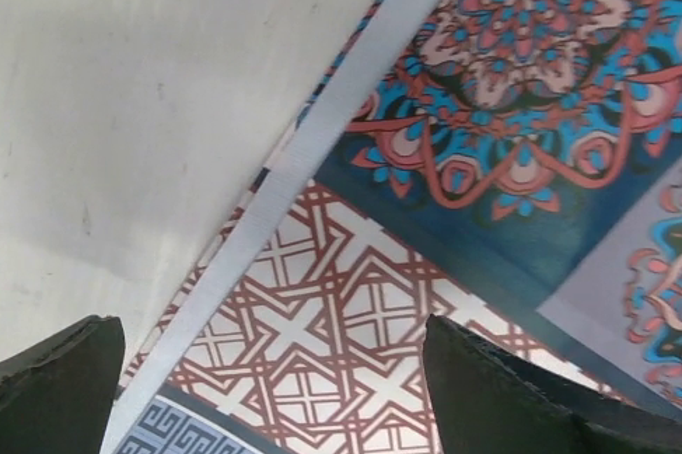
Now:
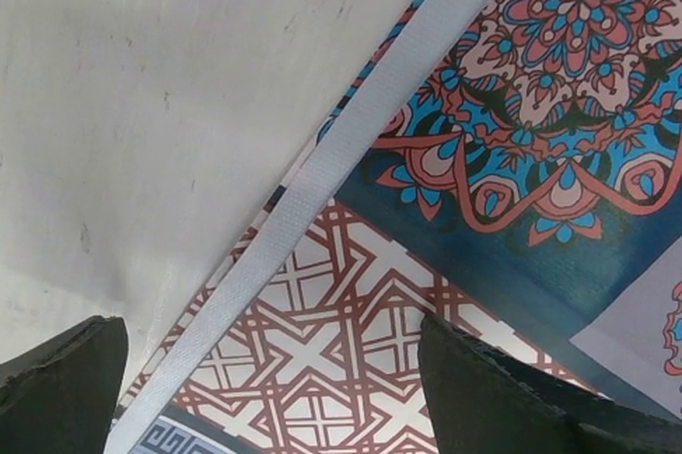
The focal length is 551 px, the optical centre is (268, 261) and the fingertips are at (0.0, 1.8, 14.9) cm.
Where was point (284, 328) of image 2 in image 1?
[271, 305]
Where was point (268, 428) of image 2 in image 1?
[258, 405]
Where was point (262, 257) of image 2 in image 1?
[249, 235]
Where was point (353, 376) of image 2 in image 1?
[337, 351]
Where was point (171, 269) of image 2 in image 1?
[166, 250]
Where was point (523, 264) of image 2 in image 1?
[488, 237]
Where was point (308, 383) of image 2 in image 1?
[295, 359]
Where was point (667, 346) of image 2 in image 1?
[627, 315]
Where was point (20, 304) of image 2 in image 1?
[25, 287]
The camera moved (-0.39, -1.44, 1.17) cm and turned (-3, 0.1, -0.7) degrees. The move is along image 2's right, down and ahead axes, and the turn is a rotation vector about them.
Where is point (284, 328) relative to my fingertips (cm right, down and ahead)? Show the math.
Match in image 1: (271, 305)
Lens distortion: small
Without the rotation = (271, 305) rotated by (3, -0.1, 0.7) degrees = (270, 276)
Parallax in y = 276 - 328 = -52 px
Pixels from centre = 276 - 261 = 15 px
Depth = (focal length × move down - pixels from centre × move ahead) / parallax = (551 × (-1.44) - 15 × 1.17) / (-52) = (-793.44 - 17.55) / (-52) = -810.99 / (-52) = 15.6 cm
Right of the camera = (x - centre x) × depth / focal length = (284 - 268) × 15.6 / 551 = 0.5 cm
Down from the camera = (y - centre y) × depth / focal length = (328 - 261) × 15.6 / 551 = 1.9 cm
From the fingertips = (right, down, depth) - fingertips = (0.5, 1.9, 15.6) - (0.0, 1.8, 14.9) = (0.5, 0.1, 0.7) cm
Would closing now pinch that exact spot? yes
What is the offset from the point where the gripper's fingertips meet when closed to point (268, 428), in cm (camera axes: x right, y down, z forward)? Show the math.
Match in image 1: (258, 405)
Lens distortion: small
Without the rotation = (258, 405) rotated by (3, -0.1, 0.7) degrees = (256, 374)
Parallax in y = 374 - 428 = -54 px
Pixels from centre = 374 - 261 = 113 px
Depth = (focal length × move down - pixels from centre × move ahead) / parallax = (551 × (-1.44) - 113 × 1.17) / (-54) = (-793.44 - 132.21) / (-54) = -925.65 / (-54) = 17.1 cm
Right of the camera = (x - centre x) × depth / focal length = (268 - 268) × 17.1 / 551 = 0.0 cm
Down from the camera = (y - centre y) × depth / focal length = (428 - 261) × 17.1 / 551 = 5.2 cm
From the fingertips = (right, down, depth) - fingertips = (0.0, 5.2, 17.1) - (0.0, 1.8, 14.9) = (0.0, 3.4, 2.2) cm
Would closing now pinch that exact spot? no
